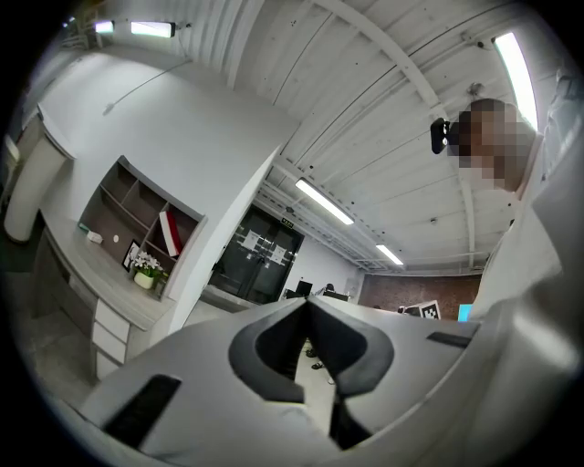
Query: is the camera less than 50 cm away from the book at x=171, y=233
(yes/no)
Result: no
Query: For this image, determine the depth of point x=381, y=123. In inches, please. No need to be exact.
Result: 43
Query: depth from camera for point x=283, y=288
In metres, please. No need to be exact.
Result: 3.62
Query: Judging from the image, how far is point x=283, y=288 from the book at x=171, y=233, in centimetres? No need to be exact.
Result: 341
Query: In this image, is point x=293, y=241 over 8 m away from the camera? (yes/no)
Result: no
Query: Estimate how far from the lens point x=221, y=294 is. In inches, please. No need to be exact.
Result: 115
